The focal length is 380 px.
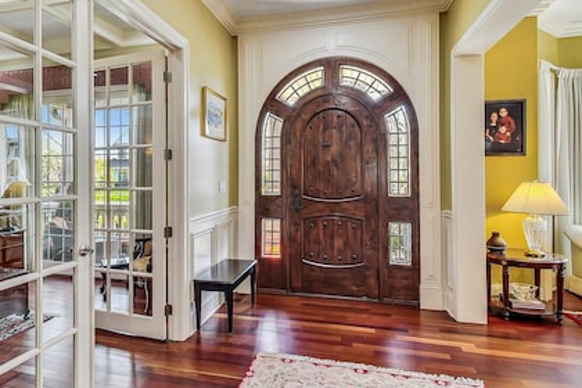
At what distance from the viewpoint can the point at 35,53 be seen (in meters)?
1.61

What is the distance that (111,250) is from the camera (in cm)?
295

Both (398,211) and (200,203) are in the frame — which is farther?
(398,211)

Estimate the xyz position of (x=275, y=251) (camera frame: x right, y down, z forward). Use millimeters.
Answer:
(-191, 619, 4184)

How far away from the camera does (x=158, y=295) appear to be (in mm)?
2945

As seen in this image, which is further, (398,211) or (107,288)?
(398,211)

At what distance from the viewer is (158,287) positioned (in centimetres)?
294

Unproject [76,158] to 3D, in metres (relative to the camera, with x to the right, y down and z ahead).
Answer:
(-1.10, -0.18, 1.86)

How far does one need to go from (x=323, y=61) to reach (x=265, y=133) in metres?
0.96

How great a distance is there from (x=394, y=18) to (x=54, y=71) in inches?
126

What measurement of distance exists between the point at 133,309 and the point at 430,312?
266 cm

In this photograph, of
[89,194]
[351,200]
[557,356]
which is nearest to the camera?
[89,194]

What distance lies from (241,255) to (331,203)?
1.12 metres

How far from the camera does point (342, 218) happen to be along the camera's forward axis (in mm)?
4063

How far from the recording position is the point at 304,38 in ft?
13.1

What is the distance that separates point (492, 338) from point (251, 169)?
261 centimetres

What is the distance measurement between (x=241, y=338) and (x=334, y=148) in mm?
2076

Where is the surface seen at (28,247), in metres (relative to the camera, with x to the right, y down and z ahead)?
(-1.17, 0.24, 1.61)

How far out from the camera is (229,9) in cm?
369

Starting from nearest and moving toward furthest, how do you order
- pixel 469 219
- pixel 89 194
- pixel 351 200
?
pixel 89 194
pixel 469 219
pixel 351 200

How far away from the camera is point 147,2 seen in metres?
2.38

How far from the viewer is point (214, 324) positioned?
331 centimetres

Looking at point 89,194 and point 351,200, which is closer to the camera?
point 89,194
